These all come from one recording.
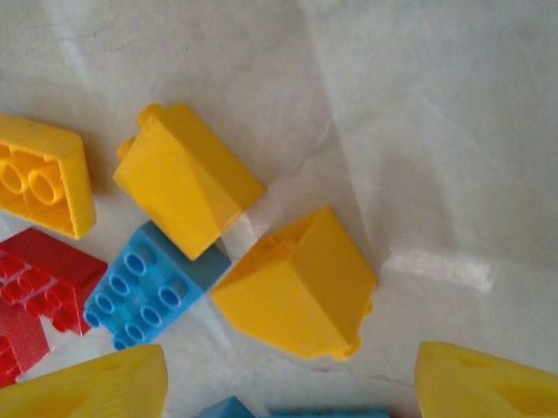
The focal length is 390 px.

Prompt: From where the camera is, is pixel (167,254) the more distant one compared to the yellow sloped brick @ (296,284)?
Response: Yes

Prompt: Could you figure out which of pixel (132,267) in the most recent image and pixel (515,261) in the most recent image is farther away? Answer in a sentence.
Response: That would be pixel (132,267) in the most recent image.

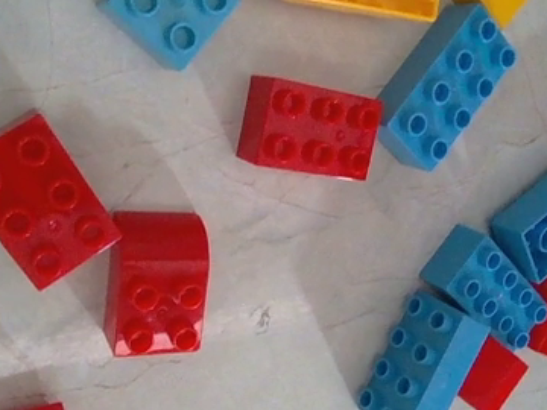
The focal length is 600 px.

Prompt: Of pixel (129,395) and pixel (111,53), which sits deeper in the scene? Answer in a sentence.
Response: Pixel (129,395) is the farther one.

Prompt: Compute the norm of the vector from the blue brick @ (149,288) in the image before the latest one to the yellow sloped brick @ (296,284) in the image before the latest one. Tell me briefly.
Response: approx 6.9 centimetres

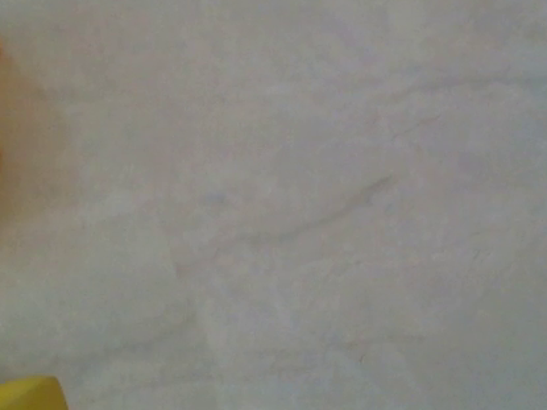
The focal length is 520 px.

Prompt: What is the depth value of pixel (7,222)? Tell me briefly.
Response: 23.2 centimetres, roughly.

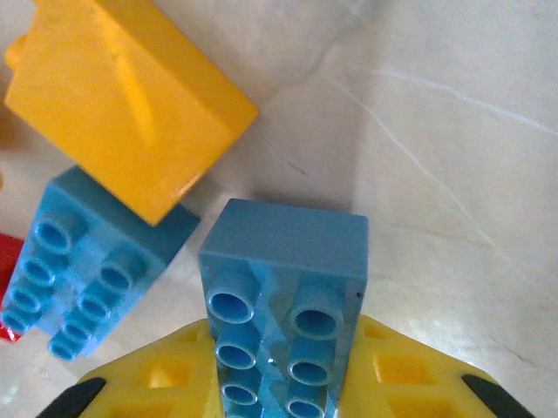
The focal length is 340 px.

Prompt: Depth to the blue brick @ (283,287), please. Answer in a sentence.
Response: It's 6.5 centimetres away.

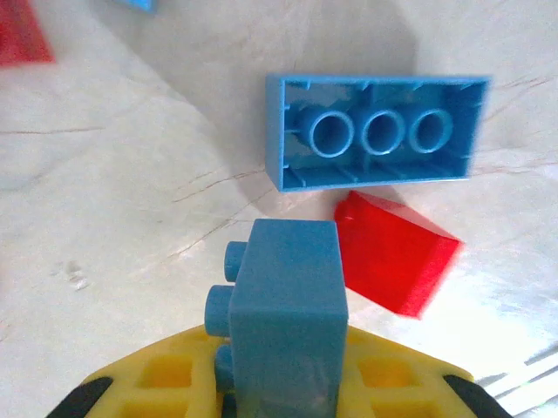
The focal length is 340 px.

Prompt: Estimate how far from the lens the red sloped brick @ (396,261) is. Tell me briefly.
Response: Looks like 11.6 centimetres.

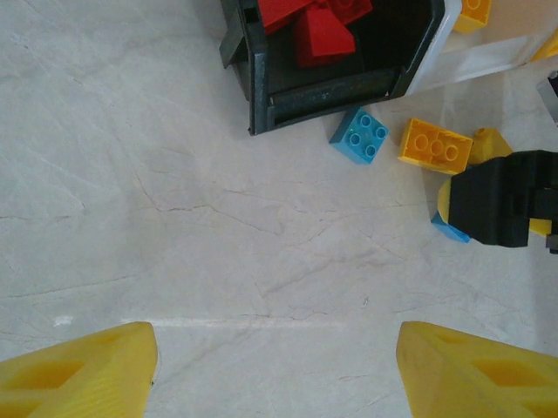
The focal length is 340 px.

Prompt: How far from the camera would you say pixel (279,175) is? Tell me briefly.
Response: 26.5 centimetres from the camera.

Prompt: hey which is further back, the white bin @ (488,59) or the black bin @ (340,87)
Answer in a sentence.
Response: It would be the white bin.

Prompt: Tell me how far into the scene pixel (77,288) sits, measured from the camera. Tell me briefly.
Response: Around 23.3 centimetres.

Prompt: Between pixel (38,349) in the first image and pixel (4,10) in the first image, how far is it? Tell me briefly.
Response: Approximately 19.0 centimetres.

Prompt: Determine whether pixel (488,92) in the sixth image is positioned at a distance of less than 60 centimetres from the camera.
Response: Yes

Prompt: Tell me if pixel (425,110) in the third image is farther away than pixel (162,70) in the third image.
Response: No

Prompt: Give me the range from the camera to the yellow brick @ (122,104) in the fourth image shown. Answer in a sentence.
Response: It's roughly 6.2 centimetres from the lens.

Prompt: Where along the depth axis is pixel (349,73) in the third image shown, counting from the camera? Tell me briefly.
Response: Close to 25.3 centimetres.

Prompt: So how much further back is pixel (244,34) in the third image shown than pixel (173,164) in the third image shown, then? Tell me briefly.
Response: Around 4.9 centimetres deeper.

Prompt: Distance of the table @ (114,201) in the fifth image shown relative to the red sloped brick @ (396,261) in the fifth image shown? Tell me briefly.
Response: Estimated: 9.7 centimetres.

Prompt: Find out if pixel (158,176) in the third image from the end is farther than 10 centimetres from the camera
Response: No

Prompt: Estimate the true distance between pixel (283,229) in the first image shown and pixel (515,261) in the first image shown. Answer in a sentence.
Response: I get 6.6 centimetres.

